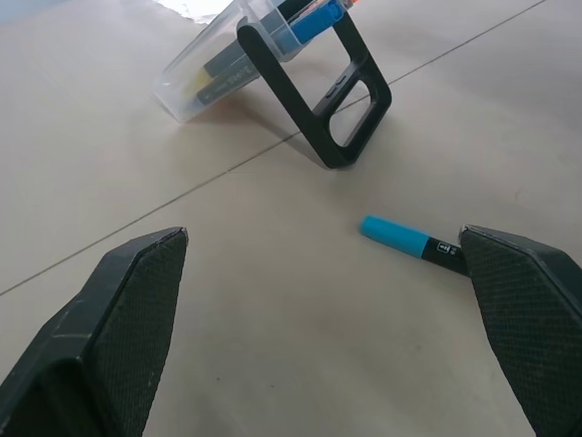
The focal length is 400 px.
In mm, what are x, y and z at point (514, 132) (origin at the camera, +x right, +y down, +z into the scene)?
(136, -52, 239)

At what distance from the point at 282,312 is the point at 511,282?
11.0 centimetres

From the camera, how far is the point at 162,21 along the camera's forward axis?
0.40 meters

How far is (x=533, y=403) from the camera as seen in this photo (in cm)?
7.1

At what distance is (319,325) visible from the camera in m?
0.17

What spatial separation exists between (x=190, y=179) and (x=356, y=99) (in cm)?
12.8

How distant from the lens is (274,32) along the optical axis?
0.19 metres

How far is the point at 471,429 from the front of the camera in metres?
0.14

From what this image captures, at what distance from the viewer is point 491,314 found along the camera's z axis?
87mm

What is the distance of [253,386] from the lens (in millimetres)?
151

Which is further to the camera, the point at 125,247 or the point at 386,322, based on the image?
the point at 386,322

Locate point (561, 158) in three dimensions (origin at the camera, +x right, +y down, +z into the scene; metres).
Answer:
(0.152, -0.034, 0.220)

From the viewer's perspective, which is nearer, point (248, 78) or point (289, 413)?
point (289, 413)

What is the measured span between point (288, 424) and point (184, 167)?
166 millimetres

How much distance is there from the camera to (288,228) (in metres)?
0.21

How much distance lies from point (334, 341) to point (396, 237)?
2.42 inches

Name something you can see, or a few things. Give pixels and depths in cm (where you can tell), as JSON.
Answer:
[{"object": "blue pen", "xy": [410, 242], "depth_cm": 19.0}, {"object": "holder", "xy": [317, 90]}]
